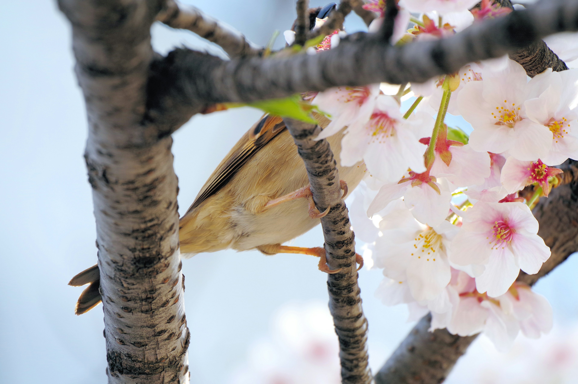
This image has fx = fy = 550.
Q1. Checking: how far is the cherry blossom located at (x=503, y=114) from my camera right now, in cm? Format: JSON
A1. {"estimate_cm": 21.1}

